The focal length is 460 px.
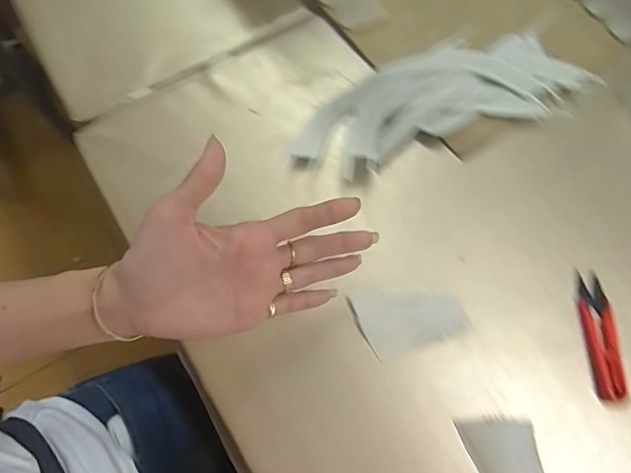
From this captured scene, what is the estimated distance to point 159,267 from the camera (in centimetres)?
27.1

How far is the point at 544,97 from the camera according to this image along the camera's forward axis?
439mm

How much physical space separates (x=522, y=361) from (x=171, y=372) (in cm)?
33.8

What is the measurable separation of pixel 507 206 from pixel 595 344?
0.132 metres

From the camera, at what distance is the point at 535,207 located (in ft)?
1.351

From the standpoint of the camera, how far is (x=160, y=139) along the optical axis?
43.9 cm

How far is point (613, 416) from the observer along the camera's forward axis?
0.354 metres

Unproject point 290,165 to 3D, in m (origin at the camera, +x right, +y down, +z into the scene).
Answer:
(-0.023, -0.065, 0.422)

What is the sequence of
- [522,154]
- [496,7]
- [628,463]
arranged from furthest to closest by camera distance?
1. [496,7]
2. [522,154]
3. [628,463]

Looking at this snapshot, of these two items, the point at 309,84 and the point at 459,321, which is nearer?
the point at 459,321

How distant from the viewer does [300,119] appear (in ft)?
1.458

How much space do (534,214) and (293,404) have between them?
265mm

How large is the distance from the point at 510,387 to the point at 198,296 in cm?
24.8

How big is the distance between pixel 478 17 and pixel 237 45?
0.248 meters

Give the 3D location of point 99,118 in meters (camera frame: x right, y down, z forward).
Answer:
(-0.212, -0.116, 0.454)

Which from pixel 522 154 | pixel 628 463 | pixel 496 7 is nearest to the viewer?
pixel 628 463

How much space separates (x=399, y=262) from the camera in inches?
15.75

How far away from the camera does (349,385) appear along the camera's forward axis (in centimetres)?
37.2

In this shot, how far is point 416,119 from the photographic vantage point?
43.1cm

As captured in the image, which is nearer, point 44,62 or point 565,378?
point 565,378

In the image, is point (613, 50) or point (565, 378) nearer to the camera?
point (565, 378)

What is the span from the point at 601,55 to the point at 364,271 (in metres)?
0.327

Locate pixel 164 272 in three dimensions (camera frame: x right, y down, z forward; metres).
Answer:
(-0.089, 0.021, 0.273)
